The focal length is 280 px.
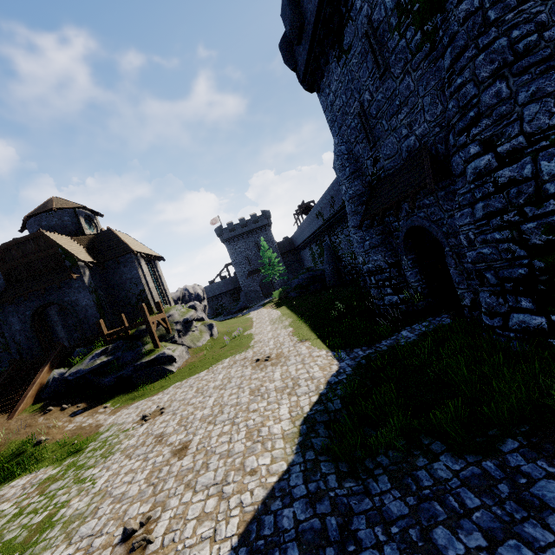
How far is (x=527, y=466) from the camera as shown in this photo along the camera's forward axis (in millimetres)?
4395

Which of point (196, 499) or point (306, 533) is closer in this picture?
point (306, 533)

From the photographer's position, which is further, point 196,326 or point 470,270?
point 196,326

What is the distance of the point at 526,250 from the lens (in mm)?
6625

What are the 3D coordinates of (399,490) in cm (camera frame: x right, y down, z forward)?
(209, 365, 476)

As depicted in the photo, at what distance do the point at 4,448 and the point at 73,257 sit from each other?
13.2 metres

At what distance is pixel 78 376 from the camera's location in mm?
16125

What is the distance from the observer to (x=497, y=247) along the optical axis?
7.35 metres

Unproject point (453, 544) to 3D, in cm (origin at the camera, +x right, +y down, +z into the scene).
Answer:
(233, 354, 368)

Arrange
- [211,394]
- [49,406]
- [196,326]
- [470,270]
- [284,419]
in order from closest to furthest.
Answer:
[284,419], [470,270], [211,394], [49,406], [196,326]

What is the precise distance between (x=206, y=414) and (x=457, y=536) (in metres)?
7.90

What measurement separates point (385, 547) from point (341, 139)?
16.2 metres

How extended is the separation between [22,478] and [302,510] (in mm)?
11665

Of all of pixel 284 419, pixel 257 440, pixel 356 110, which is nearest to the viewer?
pixel 257 440

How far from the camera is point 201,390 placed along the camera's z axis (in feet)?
41.4

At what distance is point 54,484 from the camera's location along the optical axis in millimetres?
8844

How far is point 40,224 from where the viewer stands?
2414 cm

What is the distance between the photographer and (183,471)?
6.94m

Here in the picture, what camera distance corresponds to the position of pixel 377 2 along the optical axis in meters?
9.30

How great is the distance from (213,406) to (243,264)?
47567 mm

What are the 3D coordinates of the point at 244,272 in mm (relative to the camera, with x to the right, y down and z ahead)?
(-6869, -981, 57094)

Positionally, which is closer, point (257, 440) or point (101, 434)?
point (257, 440)

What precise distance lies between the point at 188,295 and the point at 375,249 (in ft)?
77.4
